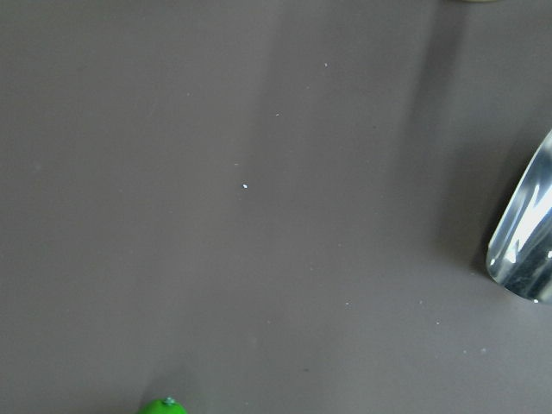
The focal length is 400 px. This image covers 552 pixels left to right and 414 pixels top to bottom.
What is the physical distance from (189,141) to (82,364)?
19.7cm

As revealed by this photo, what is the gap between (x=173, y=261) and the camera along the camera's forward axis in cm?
31.9

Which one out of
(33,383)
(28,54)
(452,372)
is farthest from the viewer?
(28,54)

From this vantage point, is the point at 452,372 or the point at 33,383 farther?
the point at 33,383

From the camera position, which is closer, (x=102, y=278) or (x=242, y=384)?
(x=242, y=384)

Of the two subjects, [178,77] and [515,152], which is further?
[178,77]

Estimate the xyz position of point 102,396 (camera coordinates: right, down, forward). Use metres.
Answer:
(-0.137, 0.149, 0.312)

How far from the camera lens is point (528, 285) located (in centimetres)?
27.7

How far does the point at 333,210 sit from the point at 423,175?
0.074 meters

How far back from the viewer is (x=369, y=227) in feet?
1.006

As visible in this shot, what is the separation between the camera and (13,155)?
13.49 inches

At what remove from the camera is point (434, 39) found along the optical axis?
318 mm

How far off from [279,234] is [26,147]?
9.10 inches

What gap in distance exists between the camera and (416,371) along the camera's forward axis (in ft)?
0.957

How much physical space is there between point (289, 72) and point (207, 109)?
0.074m

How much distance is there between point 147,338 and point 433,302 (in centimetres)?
22.1

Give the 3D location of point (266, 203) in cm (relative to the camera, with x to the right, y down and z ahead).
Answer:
(-0.9, -0.2, 31.7)

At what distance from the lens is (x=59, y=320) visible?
1.057 feet

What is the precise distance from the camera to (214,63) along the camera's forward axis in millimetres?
334

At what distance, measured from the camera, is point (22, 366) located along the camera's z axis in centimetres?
32.1

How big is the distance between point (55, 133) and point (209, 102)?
136mm

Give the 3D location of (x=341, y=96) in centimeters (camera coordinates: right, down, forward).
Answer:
(5.1, -8.8, 32.0)

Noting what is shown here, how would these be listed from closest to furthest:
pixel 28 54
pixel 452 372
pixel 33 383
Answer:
pixel 452 372 → pixel 33 383 → pixel 28 54
